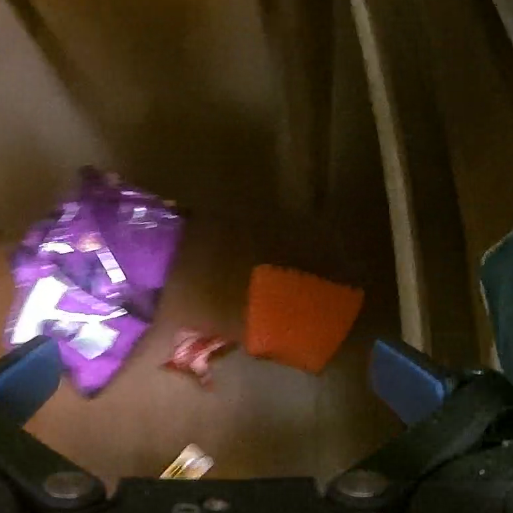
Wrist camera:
Prompt: Is the width of the orange packet above 150 mm?
Response: No.

Prompt: How far from the camera would you say the orange packet is?
Response: 448 mm.

Prompt: Taking depth into account, what's the distance between the small red wrapper located at (194,352) and the pale yellow-printed strip located at (187,465)?
Response: 110 mm.

Prompt: the depth at the pale yellow-printed strip?
Response: 428 mm.

